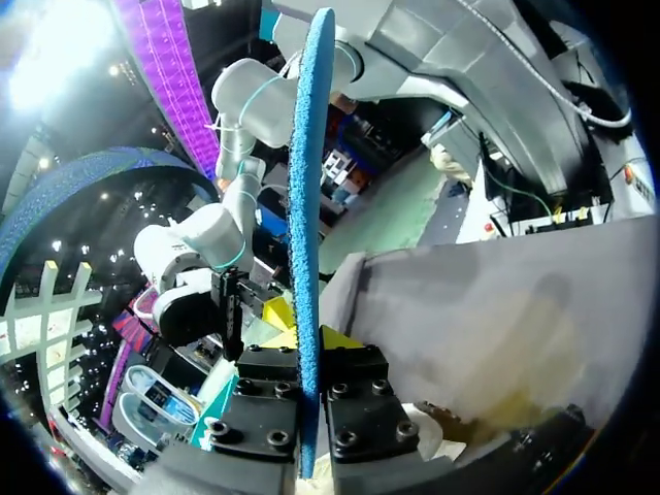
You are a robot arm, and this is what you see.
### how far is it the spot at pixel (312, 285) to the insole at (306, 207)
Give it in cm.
2.3 cm

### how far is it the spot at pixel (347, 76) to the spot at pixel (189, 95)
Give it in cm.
428.9 cm

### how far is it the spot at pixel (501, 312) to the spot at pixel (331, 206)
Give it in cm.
601.3 cm

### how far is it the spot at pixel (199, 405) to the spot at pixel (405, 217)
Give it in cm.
660.7 cm

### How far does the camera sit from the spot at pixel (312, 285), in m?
0.065 m

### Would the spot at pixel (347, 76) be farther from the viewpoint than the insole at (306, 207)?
yes

